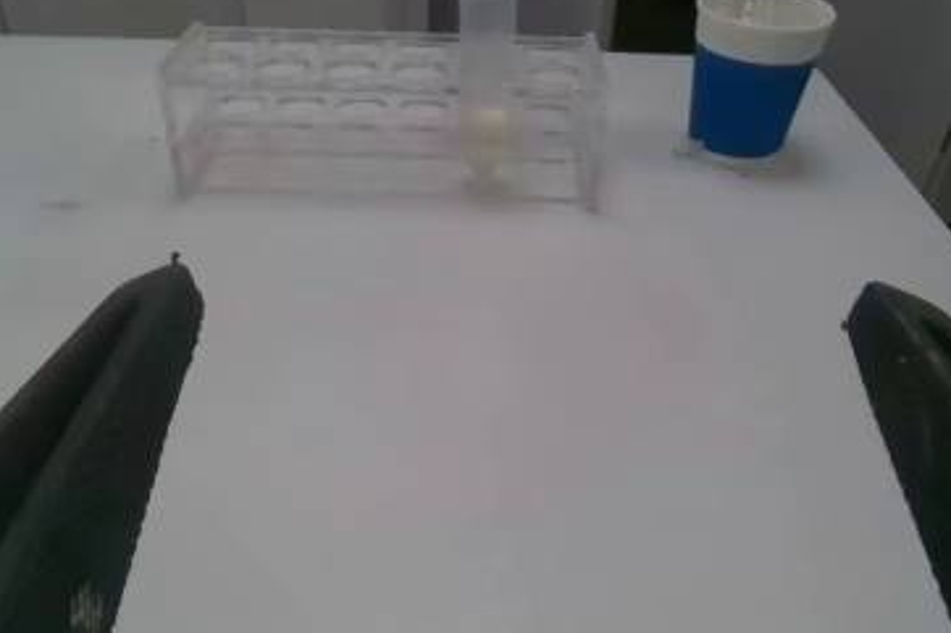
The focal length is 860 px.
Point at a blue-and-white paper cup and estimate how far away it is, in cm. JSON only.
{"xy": [755, 59], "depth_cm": 47.8}
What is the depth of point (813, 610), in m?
0.288
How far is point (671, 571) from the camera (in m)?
0.299
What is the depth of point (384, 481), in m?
0.328
